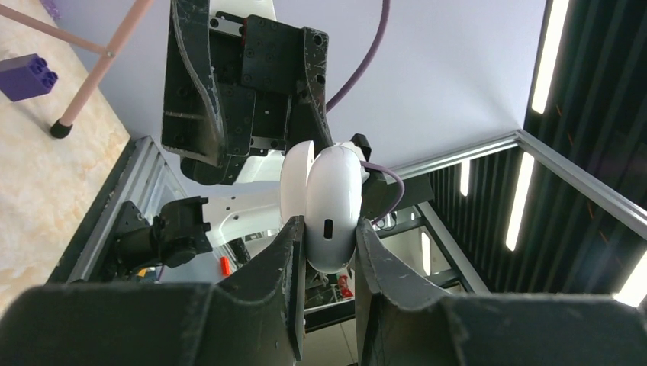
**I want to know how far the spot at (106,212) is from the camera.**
0.513 meters

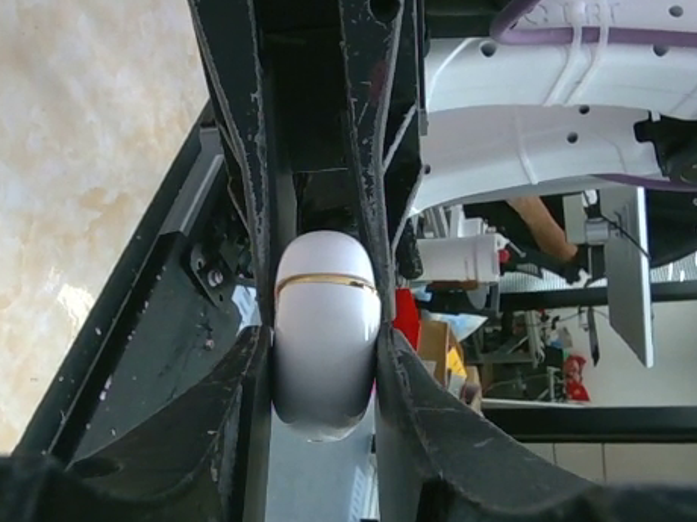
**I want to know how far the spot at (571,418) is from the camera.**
4.457 meters

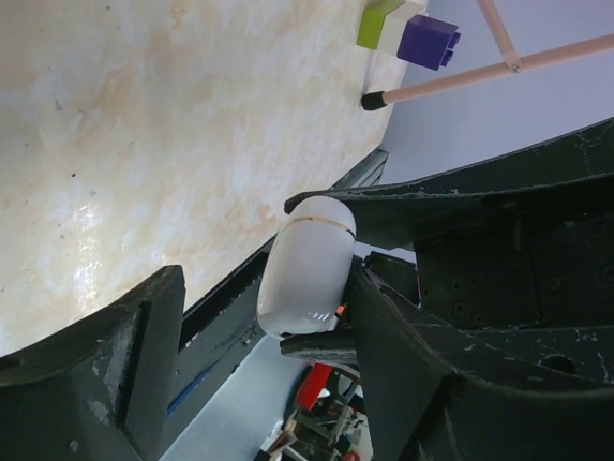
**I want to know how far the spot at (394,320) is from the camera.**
0.102 meters

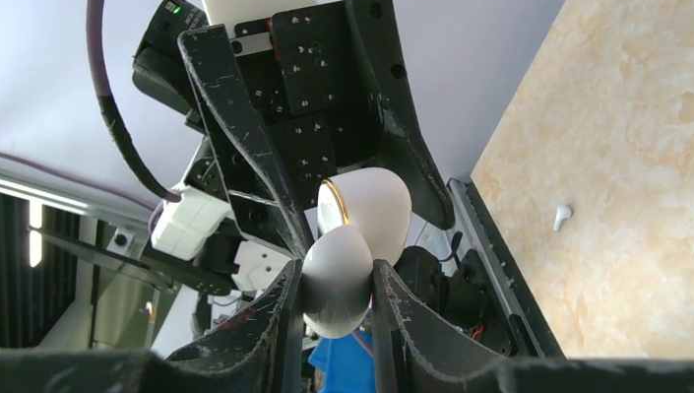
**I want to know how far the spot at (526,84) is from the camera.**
0.647 meters

